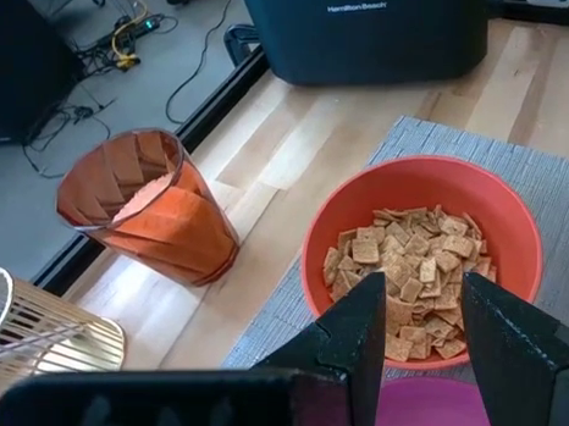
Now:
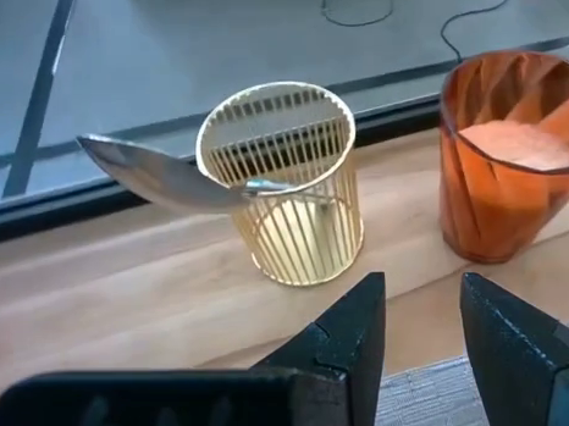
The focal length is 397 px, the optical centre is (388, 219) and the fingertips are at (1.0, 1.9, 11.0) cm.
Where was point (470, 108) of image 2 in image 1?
[110, 204]
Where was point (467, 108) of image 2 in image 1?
[105, 207]
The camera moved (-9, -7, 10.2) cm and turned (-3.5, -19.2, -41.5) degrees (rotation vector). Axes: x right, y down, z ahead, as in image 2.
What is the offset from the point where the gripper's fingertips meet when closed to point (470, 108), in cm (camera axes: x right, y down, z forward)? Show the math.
Same point in image 1: (110, 204)
Lens distortion: small
Corrected for the turn = (110, 204) rotated by (3.5, 19.2, 41.5) degrees = (338, 69)
Shift in x = 338 - 470 = -132 px
Pixels from centre = 338 - 388 = -50 px
Depth = (focal length * move right - pixels from centre * move ahead) / shift = (397 * (-9) - (-50) * 10.2) / (-132) = (-3573 - (-510)) / (-132) = -3063 / (-132) = 23.2 cm
Right of the camera = (x - centre x) * depth / focal length = (470 - 388) * 23.2 / 397 = 4.8 cm
Down from the camera = (y - centre y) * depth / focal length = (108 - 219) * 23.2 / 397 = -6.5 cm
From the fingertips = (right, down, depth) - fingertips = (4.8, -6.5, 23.2) - (1.0, 1.9, 11.0) = (3.8, -8.4, 12.2) cm
Between the fingers? no
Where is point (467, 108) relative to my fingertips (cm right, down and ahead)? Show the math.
Same point in image 1: (105, 207)
Lens distortion: small
Corrected for the turn = (105, 207) rotated by (3.5, 19.2, 41.5) degrees = (333, 68)
Shift in x = 333 - 467 = -134 px
Pixels from centre = 333 - 388 = -55 px
Depth = (focal length * move right - pixels from centre * move ahead) / shift = (397 * (-9) - (-55) * 10.2) / (-134) = (-3573 - (-561)) / (-134) = -3012 / (-134) = 22.5 cm
Right of the camera = (x - centre x) * depth / focal length = (467 - 388) * 22.5 / 397 = 4.5 cm
Down from the camera = (y - centre y) * depth / focal length = (108 - 219) * 22.5 / 397 = -6.3 cm
From the fingertips = (right, down, depth) - fingertips = (4.5, -6.3, 22.5) - (1.0, 1.9, 11.0) = (3.5, -8.2, 11.5) cm
Between the fingers? no
